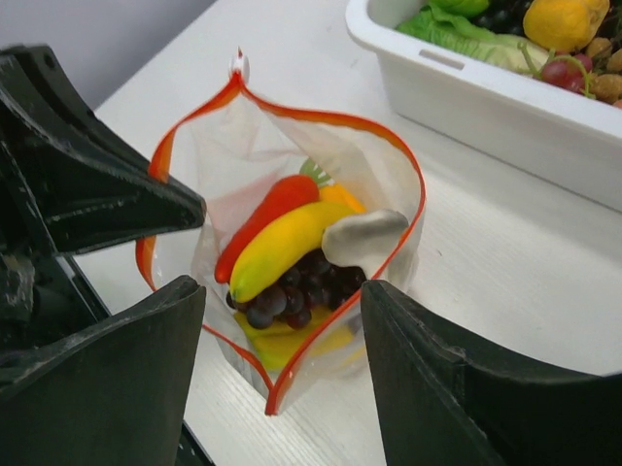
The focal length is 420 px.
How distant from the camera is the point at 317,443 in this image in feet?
1.277

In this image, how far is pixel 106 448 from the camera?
71mm

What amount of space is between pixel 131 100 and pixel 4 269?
12.68 inches

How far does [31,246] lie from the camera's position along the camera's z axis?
0.215m

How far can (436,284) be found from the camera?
42.0cm

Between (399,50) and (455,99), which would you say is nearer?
(399,50)

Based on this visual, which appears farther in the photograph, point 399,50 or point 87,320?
point 87,320

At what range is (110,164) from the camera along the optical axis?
20.5cm

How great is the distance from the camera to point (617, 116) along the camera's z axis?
0.956ft

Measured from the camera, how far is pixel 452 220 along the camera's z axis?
440 mm

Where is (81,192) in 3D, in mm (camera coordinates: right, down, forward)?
(-118, -21, 208)

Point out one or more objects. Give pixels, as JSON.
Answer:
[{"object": "food", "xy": [282, 243]}]

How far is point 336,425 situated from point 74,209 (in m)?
0.301

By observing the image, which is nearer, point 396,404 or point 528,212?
point 396,404

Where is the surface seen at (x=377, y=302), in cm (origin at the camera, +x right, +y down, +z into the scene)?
(1.9, 2.0, 12.4)

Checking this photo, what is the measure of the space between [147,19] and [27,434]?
69.7 cm

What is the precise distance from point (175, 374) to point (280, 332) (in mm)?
233

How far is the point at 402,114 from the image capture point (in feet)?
1.595
